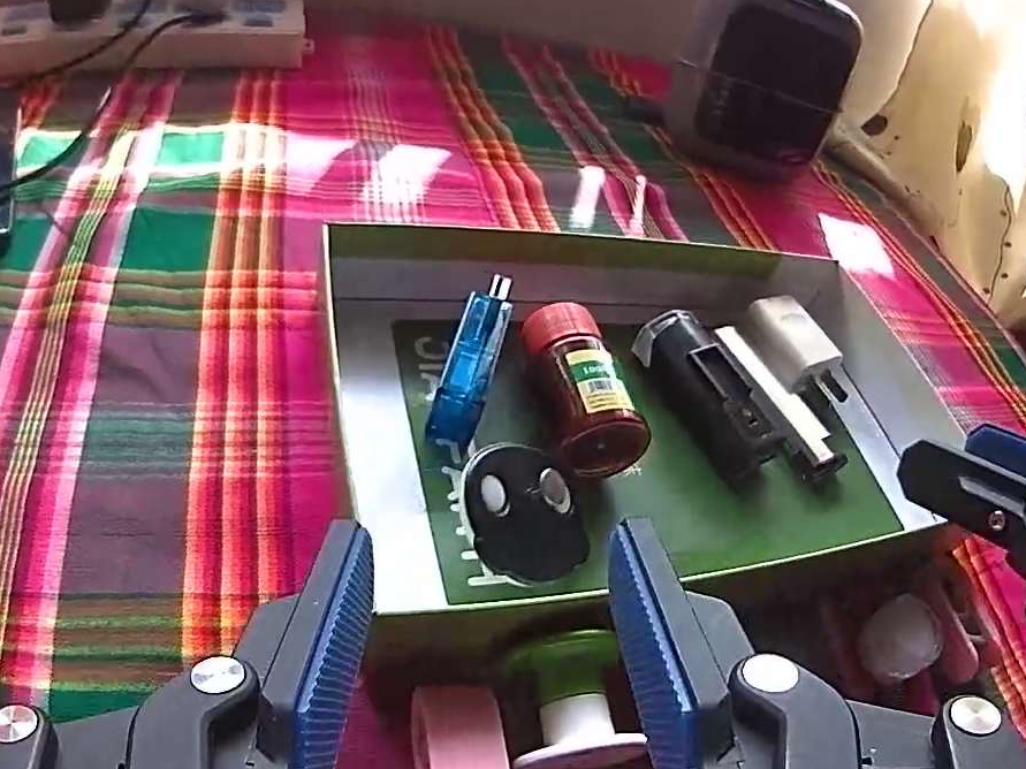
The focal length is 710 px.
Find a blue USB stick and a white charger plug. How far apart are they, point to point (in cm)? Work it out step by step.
Blue USB stick: at (470, 368), depth: about 22.4 cm
White charger plug: at (798, 340), depth: about 28.1 cm
Gap in the image plane: about 13.8 cm
Depth gap = 28.1 - 22.4 = 5.7 cm
Straight-line distance = sqrt(gap in the image plane^2 + depth gap^2) = sqrt(13.8^2 + 5.7^2) = 14.9 cm
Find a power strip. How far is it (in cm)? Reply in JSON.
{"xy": [248, 39], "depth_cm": 39.1}
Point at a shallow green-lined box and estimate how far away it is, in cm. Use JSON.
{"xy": [729, 547], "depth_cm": 22.4}
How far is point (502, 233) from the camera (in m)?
0.262
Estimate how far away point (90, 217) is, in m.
0.268
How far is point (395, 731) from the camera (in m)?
0.160
